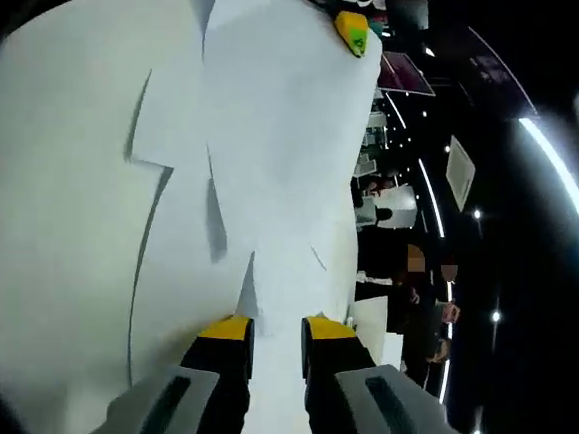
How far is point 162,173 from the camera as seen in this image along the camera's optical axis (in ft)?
0.24

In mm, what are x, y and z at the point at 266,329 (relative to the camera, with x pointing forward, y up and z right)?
(144, -86, -17)

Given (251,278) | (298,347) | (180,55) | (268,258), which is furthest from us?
(298,347)

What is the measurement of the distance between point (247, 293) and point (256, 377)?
72 mm

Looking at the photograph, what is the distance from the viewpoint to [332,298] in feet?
1.29

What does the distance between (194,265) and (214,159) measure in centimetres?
5.4

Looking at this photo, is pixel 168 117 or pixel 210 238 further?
pixel 210 238

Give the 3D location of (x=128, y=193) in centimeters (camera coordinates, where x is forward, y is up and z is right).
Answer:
(5.8, 0.9, -5.6)

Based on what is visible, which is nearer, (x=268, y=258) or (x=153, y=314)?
(x=153, y=314)

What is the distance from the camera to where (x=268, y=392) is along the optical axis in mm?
136

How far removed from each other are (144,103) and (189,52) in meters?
0.05

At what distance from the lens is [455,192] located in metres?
2.69

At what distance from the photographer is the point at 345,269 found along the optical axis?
23.39 inches

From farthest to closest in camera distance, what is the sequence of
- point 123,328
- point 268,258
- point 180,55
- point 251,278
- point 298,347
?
point 298,347, point 268,258, point 251,278, point 180,55, point 123,328

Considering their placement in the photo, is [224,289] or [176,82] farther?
[224,289]

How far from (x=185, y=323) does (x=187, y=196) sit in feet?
0.19

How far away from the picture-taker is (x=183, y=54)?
0.07m

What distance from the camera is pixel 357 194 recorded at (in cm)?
224.9

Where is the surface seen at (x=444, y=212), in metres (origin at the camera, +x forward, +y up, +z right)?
(3.622, 0.128, 3.321)

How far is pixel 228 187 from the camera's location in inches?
4.47

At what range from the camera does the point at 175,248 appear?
0.255ft

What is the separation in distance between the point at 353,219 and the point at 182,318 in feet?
2.92

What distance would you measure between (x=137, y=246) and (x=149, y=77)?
72 millimetres
